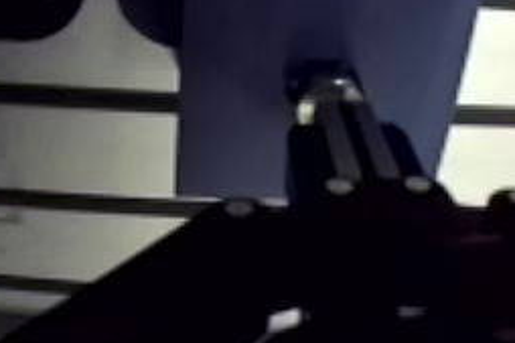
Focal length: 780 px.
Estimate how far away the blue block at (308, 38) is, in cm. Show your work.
Actual span ≈ 7.3 cm
Endpoints: (182, 33), (467, 45)
Span in the image = sqrt((467 - 182)^2 + (45 - 33)^2) = 285 px
Depth = focal length * actual span / span in the image = 780 * 7.3 / 285 = 20.0 cm
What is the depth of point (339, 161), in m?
0.15
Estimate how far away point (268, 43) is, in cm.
19.3
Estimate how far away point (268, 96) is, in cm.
19.9
